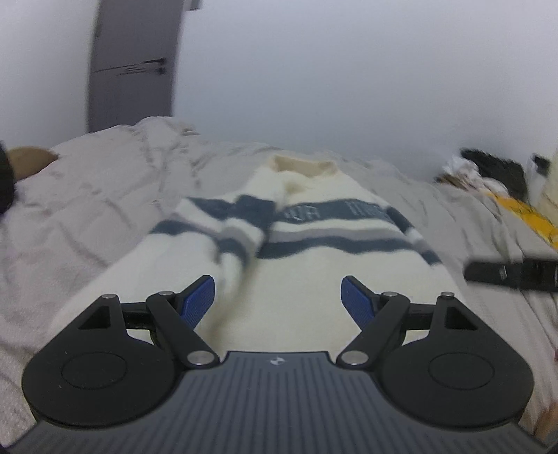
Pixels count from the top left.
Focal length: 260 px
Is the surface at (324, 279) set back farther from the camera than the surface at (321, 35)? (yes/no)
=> no
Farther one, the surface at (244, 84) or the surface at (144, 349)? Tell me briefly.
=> Looks like the surface at (244, 84).
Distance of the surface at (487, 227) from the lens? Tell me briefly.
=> The depth is 54.7cm.
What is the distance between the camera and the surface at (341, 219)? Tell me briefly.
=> Somewhere near 41.5cm.
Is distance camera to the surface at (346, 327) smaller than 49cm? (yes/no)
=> yes
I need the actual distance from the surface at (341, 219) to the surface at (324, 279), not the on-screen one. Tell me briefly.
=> About 14.5cm, straight-line.
